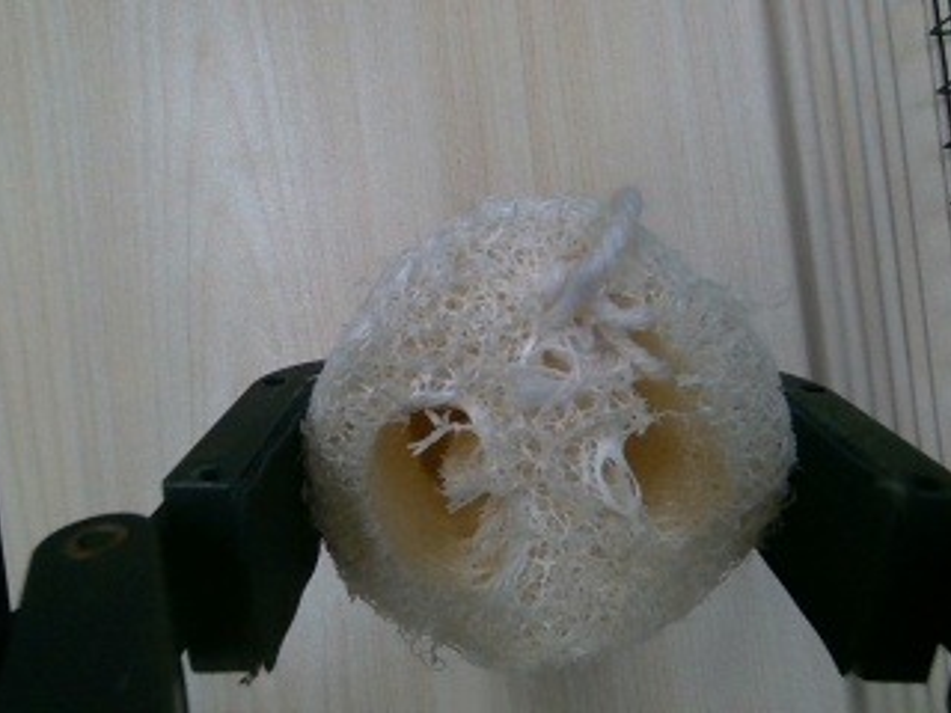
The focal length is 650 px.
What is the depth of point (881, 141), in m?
0.15
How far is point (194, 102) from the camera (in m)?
0.16
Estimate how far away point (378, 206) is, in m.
0.16
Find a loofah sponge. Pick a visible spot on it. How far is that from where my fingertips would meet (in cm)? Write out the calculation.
Where the fingertips would meet: pixel (519, 393), depth ~ 11.2 cm
Loofah sponge: pixel (551, 438), depth ~ 7.3 cm
Forward = object depth - fingertip depth = 7.3 - 11.2 = -3.9 cm
Right of the fingertips ~ 0.0 cm
Down from the fingertips ~ 0.3 cm
Distance = sqrt(forward**2 + right**2 + down**2) = sqrt((-3.9)**2 + 0.0**2 + 0.3**2) = 3.9 cm
